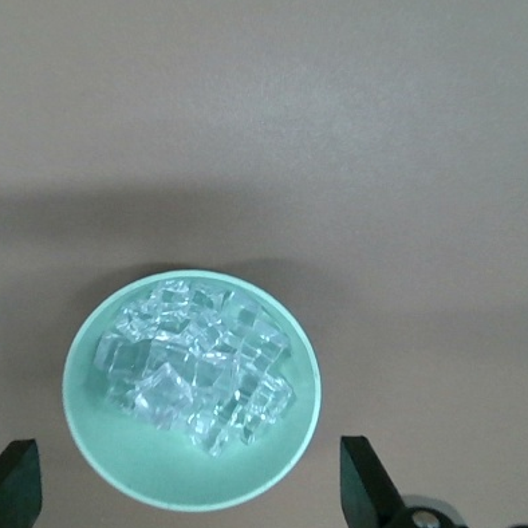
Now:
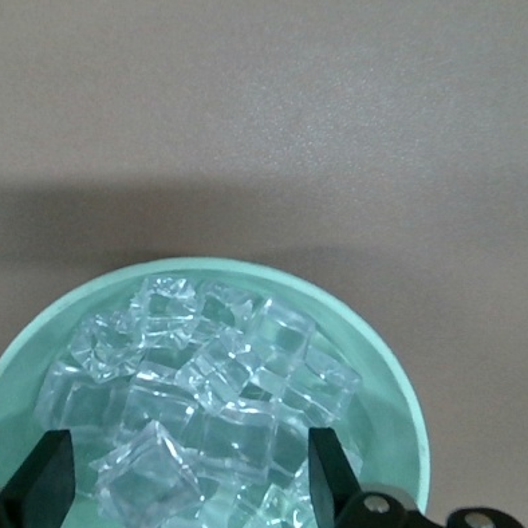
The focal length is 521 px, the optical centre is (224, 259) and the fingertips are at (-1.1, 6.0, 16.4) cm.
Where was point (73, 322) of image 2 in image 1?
[116, 307]
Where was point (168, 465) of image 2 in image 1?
[175, 388]
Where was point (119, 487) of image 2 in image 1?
[146, 397]
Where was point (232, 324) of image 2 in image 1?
[211, 307]
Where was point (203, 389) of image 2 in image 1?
[193, 345]
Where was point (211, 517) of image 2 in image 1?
[200, 424]
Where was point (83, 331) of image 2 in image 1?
[123, 313]
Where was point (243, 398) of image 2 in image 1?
[219, 351]
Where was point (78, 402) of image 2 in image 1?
[121, 355]
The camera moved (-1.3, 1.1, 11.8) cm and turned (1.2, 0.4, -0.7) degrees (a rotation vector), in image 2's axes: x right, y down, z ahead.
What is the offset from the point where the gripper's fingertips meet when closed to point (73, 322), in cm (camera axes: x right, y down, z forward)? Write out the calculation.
Same point in image 1: (116, 307)
Lens distortion: small
Corrected for the turn = (116, 307) rotated by (-1.2, -0.4, 0.7) degrees = (111, 317)
Shift in x = 111 - 73 = 38 px
Pixels from centre = 111 - 224 = -113 px
Depth = (focal length * move right - pixels from centre * move ahead) / shift = (521 * (-1.3) - (-113) * 11.8) / 38 = (-677.3 - (-1333.4)) / 38 = 656.1 / 38 = 17.3 cm
Right of the camera = (x - centre x) * depth / focal length = (73 - 224) * 17.3 / 521 = -5.0 cm
Down from the camera = (y - centre y) * depth / focal length = (322 - 259) * 17.3 / 521 = 2.1 cm
From the fingertips = (right, down, depth) - fingertips = (-5.0, 2.1, 17.3) - (-1.1, 6.0, 16.4) = (-3.9, -3.9, 0.9) cm
If I closed now, would that point be between the fingertips? no
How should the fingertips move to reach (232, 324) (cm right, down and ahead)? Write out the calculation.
Same point in image 1: (211, 307)
Lens distortion: small, but the point shifts too little to triangulate reliably
Depth by eye ~ 17.1 cm
Right of the camera = (x - centre x) * depth / focal length = (232 - 224) * 17.1 / 521 = 0.3 cm
Down from the camera = (y - centre y) * depth / focal length = (324 - 259) * 17.1 / 521 = 2.1 cm
From the fingertips = (right, down, depth) - fingertips = (0.3, 2.1, 17.1) - (-1.1, 6.0, 16.4) = (1.4, -3.9, 0.7) cm
If I closed now, would that point be between the fingertips? no
